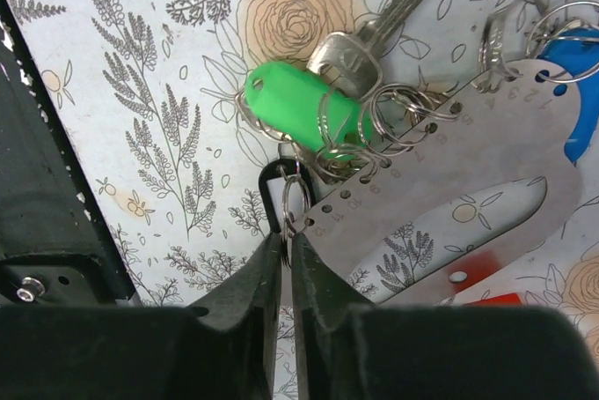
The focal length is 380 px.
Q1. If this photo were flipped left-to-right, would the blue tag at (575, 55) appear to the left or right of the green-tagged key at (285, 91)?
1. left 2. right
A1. 1

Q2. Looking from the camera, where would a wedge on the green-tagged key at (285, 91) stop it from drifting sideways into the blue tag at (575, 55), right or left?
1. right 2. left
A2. 1

